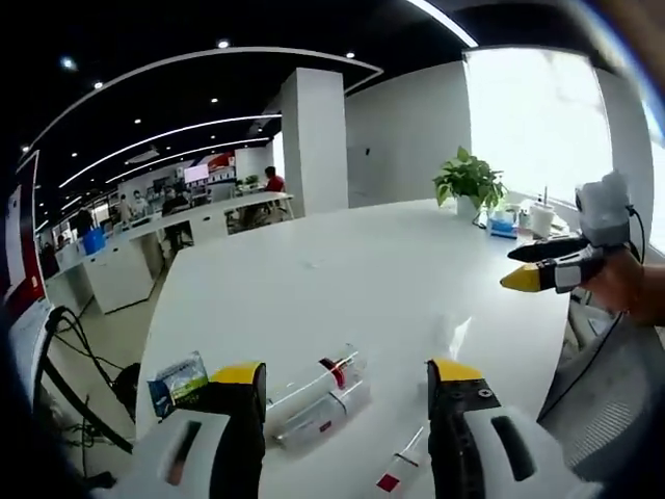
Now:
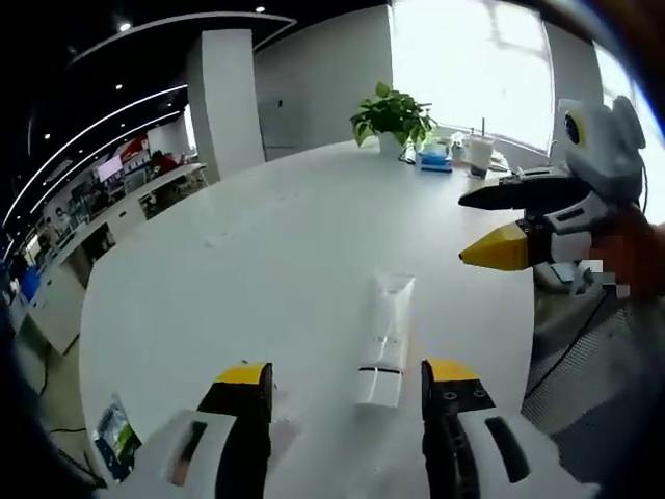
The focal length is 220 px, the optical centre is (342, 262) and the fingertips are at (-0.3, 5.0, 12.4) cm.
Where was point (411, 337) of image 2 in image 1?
[459, 355]
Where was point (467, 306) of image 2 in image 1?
[507, 340]
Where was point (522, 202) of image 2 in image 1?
[547, 254]
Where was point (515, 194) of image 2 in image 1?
[543, 250]
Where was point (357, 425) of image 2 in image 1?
[398, 426]
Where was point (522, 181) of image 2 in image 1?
[548, 242]
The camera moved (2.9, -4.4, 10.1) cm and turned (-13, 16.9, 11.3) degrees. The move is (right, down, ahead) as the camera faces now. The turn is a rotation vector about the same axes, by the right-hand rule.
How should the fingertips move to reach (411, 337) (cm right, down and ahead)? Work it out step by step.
In image 1: (459, 355)
Lens distortion: too large to triangulate
Estimated depth ≈ 22.9 cm
Right of the camera ≈ 7.8 cm
Down from the camera ≈ 8.4 cm
From the fingertips = (right, down, depth) - fingertips = (7.8, 8.4, 22.9) - (-0.3, 5.0, 12.4) = (8.1, 3.4, 10.5) cm
Would the fingertips close on that exact spot? no
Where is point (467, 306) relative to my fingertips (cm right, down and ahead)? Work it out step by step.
In image 1: (507, 340)
Lens distortion: too large to triangulate
Estimated depth ≈ 25.3 cm
Right of the camera ≈ 16.4 cm
Down from the camera ≈ 5.7 cm
From the fingertips = (right, down, depth) - fingertips = (16.4, 5.7, 25.3) - (-0.3, 5.0, 12.4) = (16.7, 0.7, 12.9) cm
Would the fingertips close on that exact spot? no
